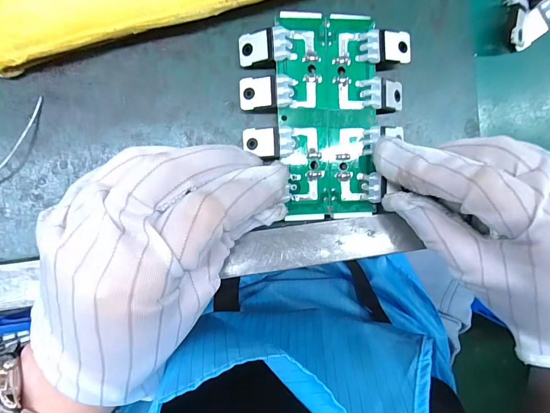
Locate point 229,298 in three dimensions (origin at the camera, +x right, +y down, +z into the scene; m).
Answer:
(-0.043, 0.088, 0.338)

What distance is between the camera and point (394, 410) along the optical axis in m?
0.17

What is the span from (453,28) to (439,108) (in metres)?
0.05

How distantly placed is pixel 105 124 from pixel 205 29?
0.243 ft

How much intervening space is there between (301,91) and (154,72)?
0.08 metres

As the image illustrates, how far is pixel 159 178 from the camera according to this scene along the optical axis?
0.14m

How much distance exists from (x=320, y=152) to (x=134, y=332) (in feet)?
0.41

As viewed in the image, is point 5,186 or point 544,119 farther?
point 544,119

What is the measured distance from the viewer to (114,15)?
0.18m

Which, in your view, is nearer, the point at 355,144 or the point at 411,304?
the point at 355,144

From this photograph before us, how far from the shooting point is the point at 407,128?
0.696 ft

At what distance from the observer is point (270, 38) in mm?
189

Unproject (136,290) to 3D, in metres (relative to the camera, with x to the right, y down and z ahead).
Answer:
(-0.050, 0.030, 0.128)

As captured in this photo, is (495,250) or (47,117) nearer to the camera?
(495,250)

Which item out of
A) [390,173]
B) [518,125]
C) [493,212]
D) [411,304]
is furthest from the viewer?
[411,304]

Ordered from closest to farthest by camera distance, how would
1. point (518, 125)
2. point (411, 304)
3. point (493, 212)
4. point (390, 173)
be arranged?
point (493, 212)
point (390, 173)
point (518, 125)
point (411, 304)

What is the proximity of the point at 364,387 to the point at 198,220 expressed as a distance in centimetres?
12.7

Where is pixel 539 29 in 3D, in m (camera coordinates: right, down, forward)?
(0.153, -0.102, 0.208)

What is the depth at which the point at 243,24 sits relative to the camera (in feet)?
0.66

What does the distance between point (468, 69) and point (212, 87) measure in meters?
0.15

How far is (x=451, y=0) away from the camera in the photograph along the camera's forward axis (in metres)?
0.21

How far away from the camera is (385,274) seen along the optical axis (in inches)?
15.40

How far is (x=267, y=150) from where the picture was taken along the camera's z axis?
0.19 meters
